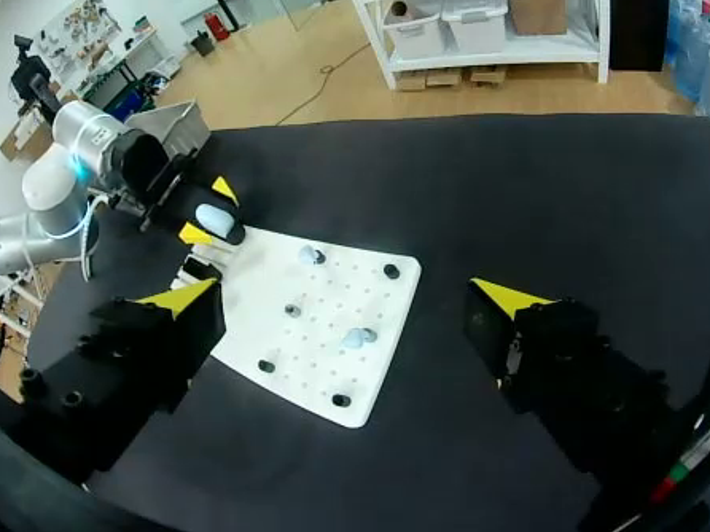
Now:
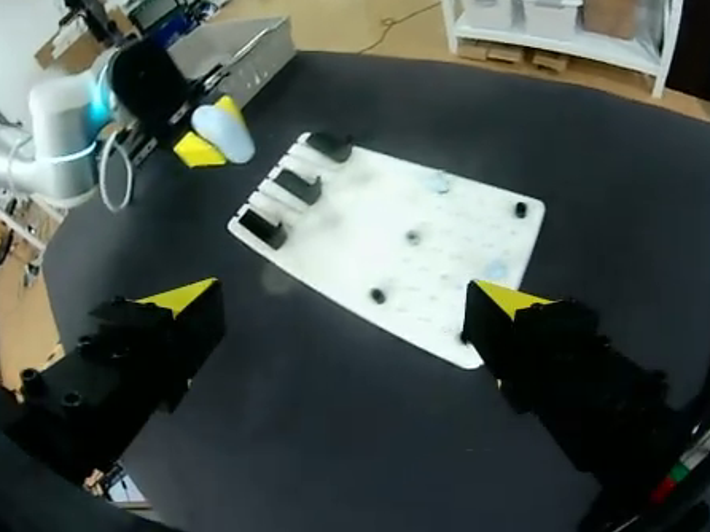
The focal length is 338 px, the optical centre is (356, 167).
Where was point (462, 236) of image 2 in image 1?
[339, 304]
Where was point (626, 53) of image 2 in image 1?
[563, 47]
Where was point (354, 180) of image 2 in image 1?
[249, 260]
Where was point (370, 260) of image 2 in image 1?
[263, 334]
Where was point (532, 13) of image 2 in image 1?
[461, 32]
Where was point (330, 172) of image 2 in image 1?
[231, 254]
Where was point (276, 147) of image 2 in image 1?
hidden
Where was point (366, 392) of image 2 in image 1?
[273, 449]
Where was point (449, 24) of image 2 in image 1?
[383, 62]
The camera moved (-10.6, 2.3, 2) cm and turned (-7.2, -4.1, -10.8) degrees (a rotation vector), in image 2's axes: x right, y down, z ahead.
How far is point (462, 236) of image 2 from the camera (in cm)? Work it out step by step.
Match in image 1: (339, 304)
Lens distortion: too large to triangulate
Estimated depth ≈ 27.9 cm
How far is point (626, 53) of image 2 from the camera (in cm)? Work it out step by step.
Match in image 1: (563, 47)
Lens distortion: too large to triangulate
Estimated depth ≈ 114.2 cm
